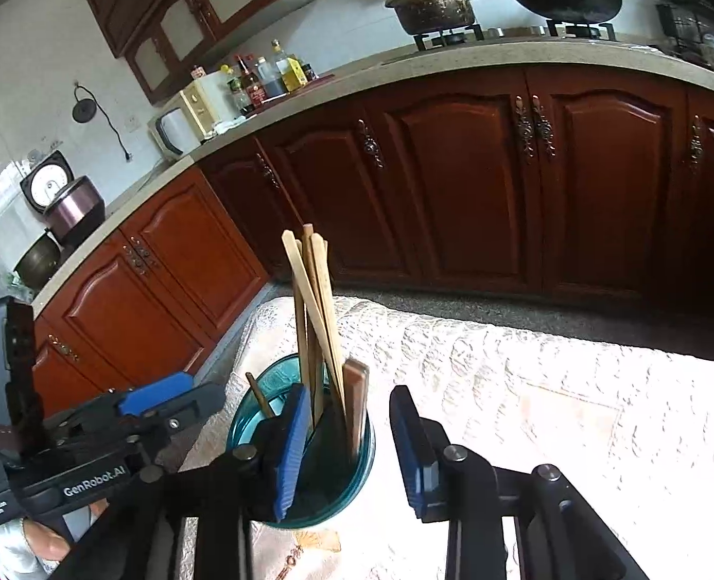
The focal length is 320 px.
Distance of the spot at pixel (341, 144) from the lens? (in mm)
816
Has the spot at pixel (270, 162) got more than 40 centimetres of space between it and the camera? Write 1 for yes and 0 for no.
1
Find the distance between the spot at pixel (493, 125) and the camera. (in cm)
59
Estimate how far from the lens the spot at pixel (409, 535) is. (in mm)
210
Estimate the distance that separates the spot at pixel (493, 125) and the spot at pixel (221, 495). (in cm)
76
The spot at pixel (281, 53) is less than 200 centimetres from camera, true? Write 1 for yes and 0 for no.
1
